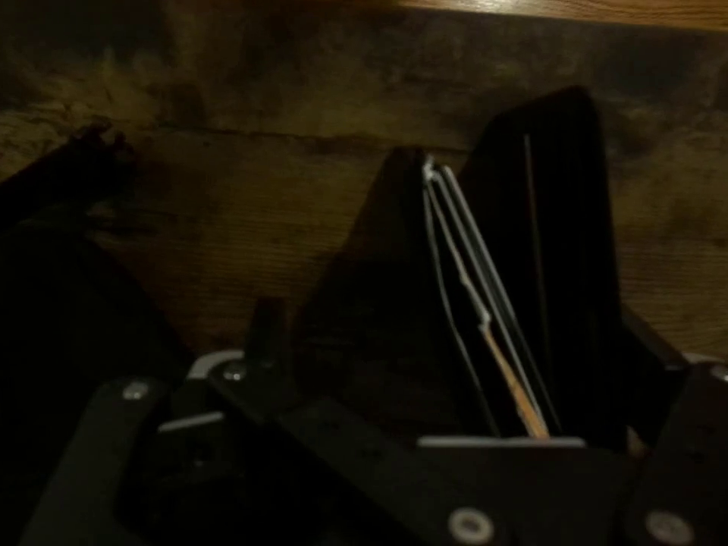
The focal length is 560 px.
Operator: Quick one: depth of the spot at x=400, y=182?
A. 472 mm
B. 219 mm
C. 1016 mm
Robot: B
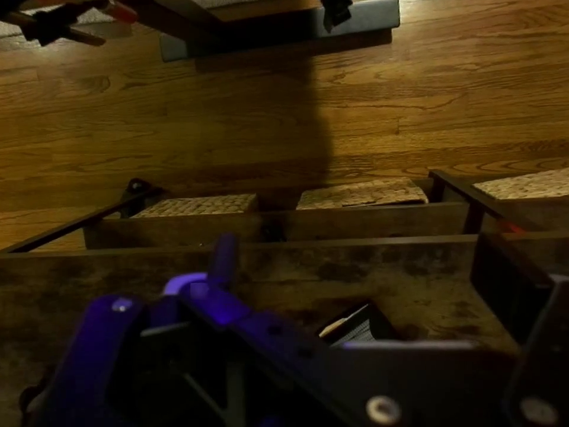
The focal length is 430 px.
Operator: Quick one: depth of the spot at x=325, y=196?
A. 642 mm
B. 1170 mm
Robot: B
